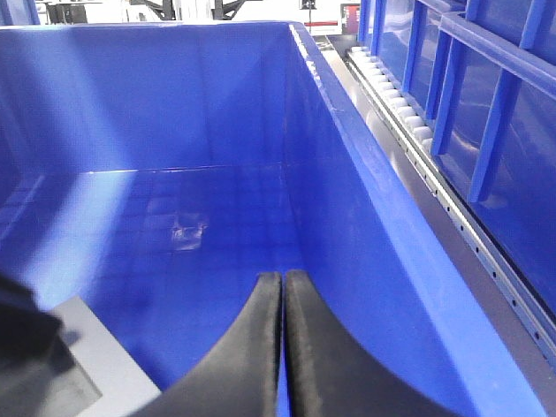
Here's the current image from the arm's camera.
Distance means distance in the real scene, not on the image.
The estimated distance from the point at (417, 135) to the point at (483, 46) is 22.8 cm.
From the viewpoint of this photo, the point at (230, 186) is 50.9 cm away.
Given the point at (506, 134) and the point at (312, 163), the farther one from the lens is the point at (506, 134).
The range from the camera to the point at (417, 135) is 62.9 cm.
For the point at (541, 161) versus the point at (483, 46), the deeper object is the point at (483, 46).
